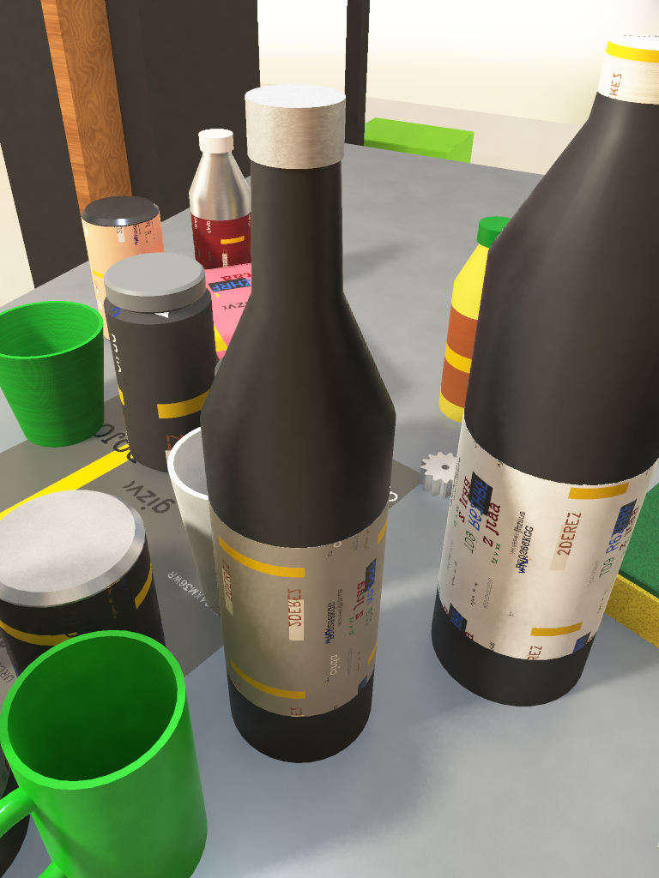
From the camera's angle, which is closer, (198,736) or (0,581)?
(0,581)

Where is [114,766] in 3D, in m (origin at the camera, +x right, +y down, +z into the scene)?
(-0.103, 0.157, 0.360)

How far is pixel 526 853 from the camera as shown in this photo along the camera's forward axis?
0.341m

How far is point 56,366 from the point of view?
0.524m

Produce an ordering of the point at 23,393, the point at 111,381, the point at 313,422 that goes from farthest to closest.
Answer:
the point at 111,381, the point at 23,393, the point at 313,422

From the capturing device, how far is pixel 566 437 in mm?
296

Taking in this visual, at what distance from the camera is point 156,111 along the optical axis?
156.5cm

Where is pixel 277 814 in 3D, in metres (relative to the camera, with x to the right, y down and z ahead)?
(-0.024, 0.177, 0.353)

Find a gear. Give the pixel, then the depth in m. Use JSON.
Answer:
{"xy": [438, 474], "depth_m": 0.533}

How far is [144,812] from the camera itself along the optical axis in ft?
0.912

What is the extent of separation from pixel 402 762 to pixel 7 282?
8.468ft

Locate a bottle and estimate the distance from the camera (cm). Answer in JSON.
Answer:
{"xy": [559, 405], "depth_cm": 28.9}

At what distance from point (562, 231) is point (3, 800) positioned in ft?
0.927

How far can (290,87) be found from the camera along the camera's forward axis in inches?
9.12

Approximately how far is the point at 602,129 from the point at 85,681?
294 mm

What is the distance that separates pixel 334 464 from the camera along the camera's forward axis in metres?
0.264

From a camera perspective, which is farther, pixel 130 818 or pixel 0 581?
pixel 0 581

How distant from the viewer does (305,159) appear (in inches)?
8.69
